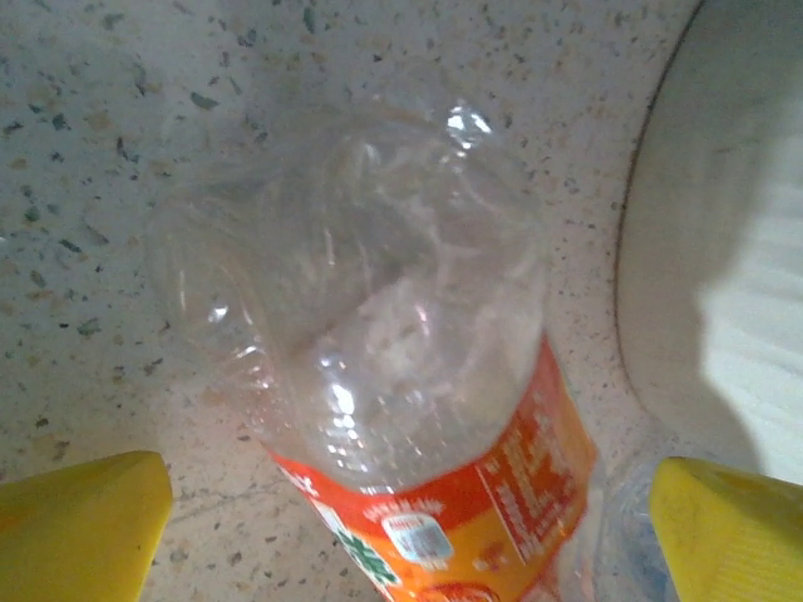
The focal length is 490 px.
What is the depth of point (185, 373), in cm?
9.9
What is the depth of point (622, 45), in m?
0.137
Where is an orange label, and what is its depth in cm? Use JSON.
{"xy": [472, 536], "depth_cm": 7.3}
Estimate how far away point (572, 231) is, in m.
0.150
